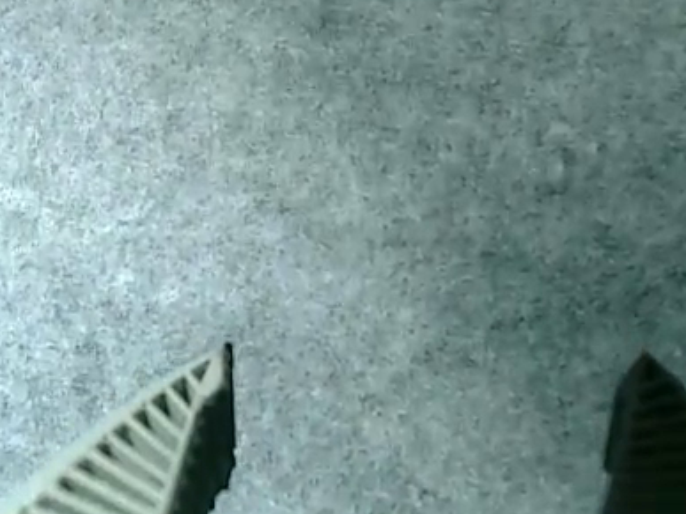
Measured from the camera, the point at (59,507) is 9.0 cm away.
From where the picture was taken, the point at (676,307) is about 18.5 cm away.
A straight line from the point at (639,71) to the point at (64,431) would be 17.0 cm long.
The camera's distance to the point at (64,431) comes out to 21.0 cm.
